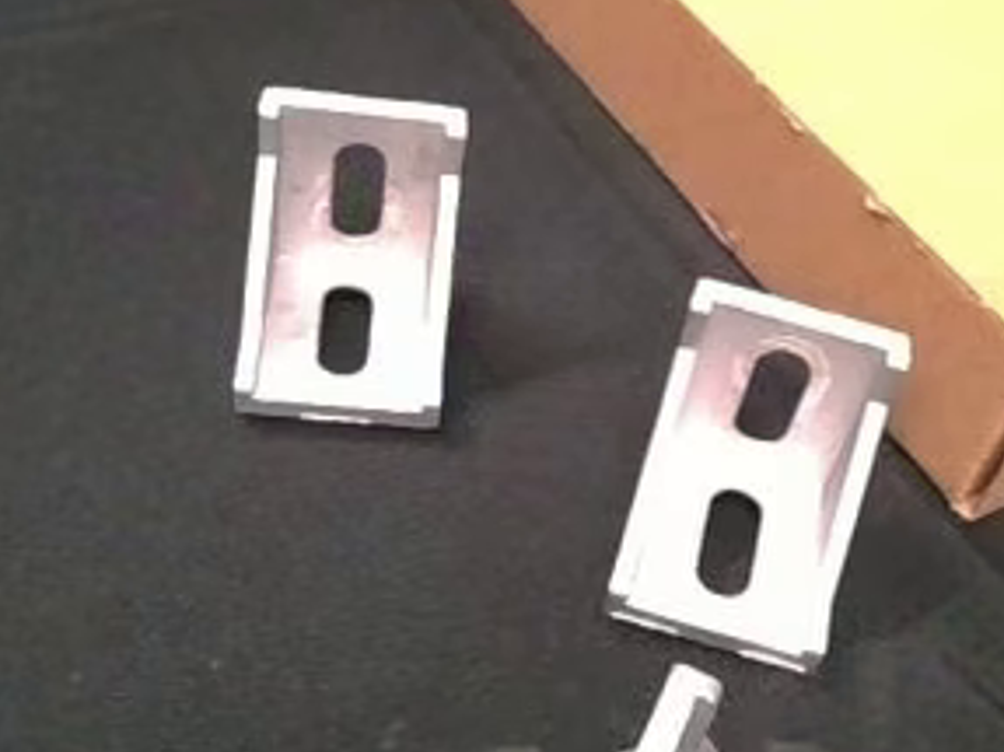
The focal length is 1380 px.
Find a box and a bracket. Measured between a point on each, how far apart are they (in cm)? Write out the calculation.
Box: pixel (998, 68), depth ≈ 35.9 cm
Bracket: pixel (337, 316), depth ≈ 25.3 cm
Difference across the image ≈ 16.9 cm
Depth difference = 35.9 − 25.3 = 10.6 cm
Straight-line distance = √(difference across the image² + depth difference²) = √(16.9² + 10.6²) = 19.9 cm
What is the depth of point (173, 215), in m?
0.268
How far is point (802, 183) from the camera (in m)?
0.264
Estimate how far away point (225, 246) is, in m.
0.265
